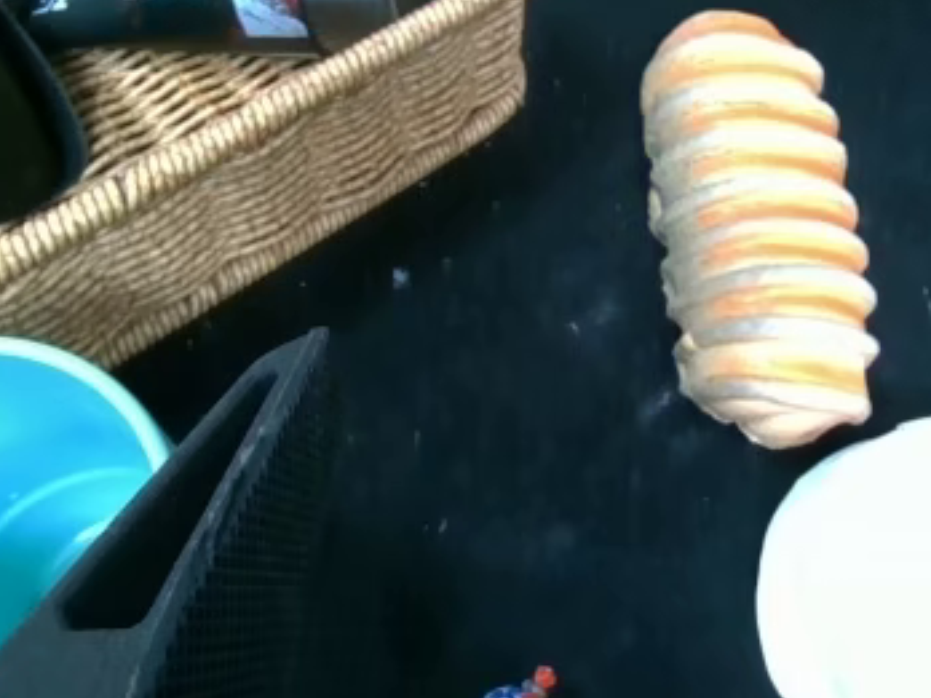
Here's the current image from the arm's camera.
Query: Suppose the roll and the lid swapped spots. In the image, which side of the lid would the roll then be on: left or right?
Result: right
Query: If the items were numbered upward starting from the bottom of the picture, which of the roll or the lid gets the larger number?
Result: the roll
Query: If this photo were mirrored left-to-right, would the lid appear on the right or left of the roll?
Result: left
